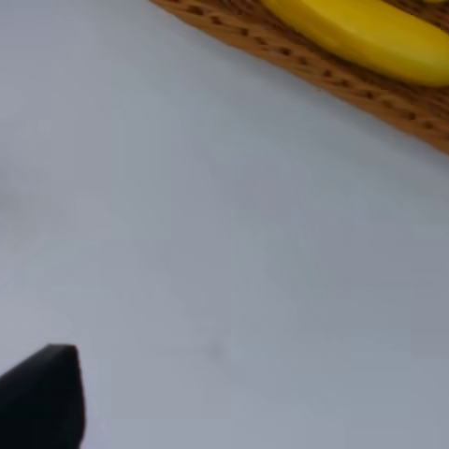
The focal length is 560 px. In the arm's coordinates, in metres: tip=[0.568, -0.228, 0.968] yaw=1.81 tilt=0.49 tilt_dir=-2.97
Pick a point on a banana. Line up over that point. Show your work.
Banana: at (369, 33)
Where the gripper would land: (284, 314)
Offset right in the image ~ 0.049 m
Offset up in the image ~ 0.162 m
Image right, in the arm's axes = (cos(yaw), sin(yaw)) = (cos(1.81), sin(1.81)) = (-0.237, 0.972)
Image up, in the arm's axes = (-sin(yaw), cos(yaw)) = (-0.972, -0.237)
Move = offset right * image right + offset up * image up = 0.049 * (-0.237, 0.972) + 0.162 * (-0.972, -0.237) = (-0.169, 0.009) m
Target = tip + move = (0.568, -0.228) + (-0.169, 0.009) = (0.399, -0.219) m
Distance to move = sqrt((-0.169)**2 + 0.009**2) = 0.169 m
Lined up before the move (within 0.02 m)? 0.169 >= 0.02, so no
